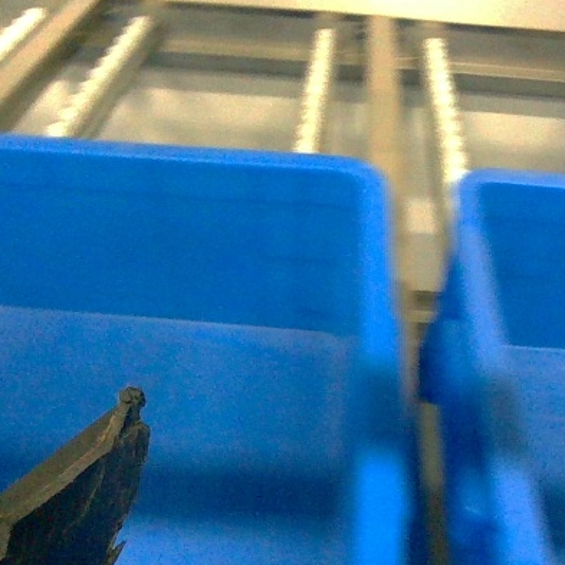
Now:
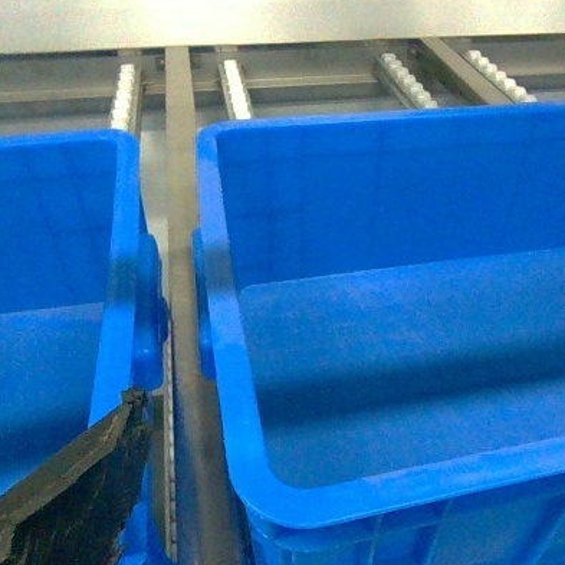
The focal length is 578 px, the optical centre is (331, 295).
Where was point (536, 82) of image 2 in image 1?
out of view
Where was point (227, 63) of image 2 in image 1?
[431, 42]
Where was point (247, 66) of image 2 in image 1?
[452, 47]
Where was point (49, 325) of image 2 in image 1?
[234, 344]
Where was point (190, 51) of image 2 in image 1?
[391, 23]
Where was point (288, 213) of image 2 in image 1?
[523, 277]
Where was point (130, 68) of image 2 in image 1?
[328, 34]
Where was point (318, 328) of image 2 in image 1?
[526, 413]
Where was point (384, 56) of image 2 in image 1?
out of view
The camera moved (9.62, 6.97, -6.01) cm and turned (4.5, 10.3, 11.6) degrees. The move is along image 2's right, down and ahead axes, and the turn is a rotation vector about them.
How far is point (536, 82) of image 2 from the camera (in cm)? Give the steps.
Match in image 1: out of view, so can't triangulate
Depth ≈ 106.5 cm
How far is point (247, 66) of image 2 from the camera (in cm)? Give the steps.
Match in image 1: (452, 47)
Lens distortion: small
With the camera's turn undone = (452, 47) rotated by (-4.5, -10.3, -11.6) degrees = (300, 94)
Disparity in x = 300 - 247 = 53 px
Pixels from centre = 300 - 331 = -31 px
Depth = (focal length × move right - pixels from centre × move ahead) / disparity = (578 × 9.62 - (-31) × (-6.01)) / 53 = (5560.36 - 186.31) / 53 = 5374.05 / 53 = 101.4 cm
